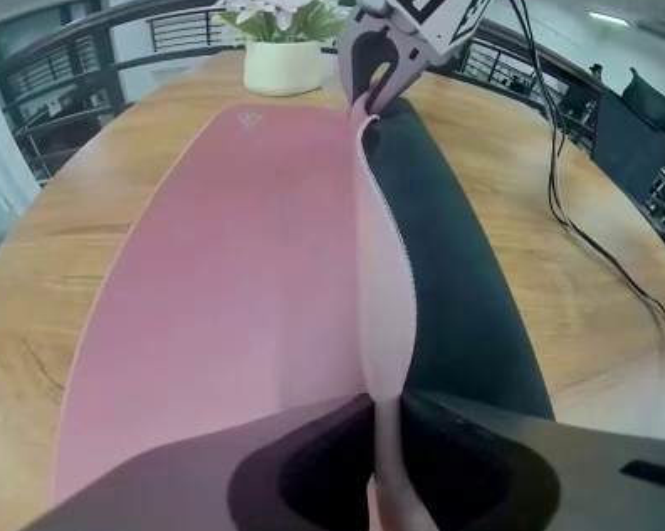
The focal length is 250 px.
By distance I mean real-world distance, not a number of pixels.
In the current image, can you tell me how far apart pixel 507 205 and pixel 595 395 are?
199 millimetres

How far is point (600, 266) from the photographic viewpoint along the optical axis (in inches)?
7.24

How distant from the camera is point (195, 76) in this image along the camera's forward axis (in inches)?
17.10

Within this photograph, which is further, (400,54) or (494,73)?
(494,73)

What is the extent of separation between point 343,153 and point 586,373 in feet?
0.932

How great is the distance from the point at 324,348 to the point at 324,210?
100 mm

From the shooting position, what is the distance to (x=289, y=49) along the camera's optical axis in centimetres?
31.1

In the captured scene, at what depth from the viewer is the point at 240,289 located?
0.156 metres

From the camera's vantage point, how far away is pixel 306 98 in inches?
14.15

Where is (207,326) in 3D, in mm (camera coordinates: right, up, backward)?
(-69, -33, -134)

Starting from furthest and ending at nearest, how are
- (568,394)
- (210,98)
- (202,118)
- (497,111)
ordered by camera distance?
(497,111), (210,98), (202,118), (568,394)

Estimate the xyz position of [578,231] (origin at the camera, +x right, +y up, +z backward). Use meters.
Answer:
(0.289, 0.044, -0.215)

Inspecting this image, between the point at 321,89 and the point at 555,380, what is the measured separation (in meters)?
0.497

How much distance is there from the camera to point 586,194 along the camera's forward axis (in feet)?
0.962

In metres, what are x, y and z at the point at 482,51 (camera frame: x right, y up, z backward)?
(2.815, 4.449, -3.667)

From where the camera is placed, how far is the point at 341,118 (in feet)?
1.000

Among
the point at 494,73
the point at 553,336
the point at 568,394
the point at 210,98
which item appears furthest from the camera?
the point at 494,73

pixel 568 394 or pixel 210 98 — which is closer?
pixel 568 394

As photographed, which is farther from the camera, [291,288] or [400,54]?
[400,54]

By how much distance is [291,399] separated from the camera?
125 mm

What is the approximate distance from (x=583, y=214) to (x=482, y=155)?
0.172 m

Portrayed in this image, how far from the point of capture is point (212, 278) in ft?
0.502

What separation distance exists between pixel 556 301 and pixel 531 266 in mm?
37
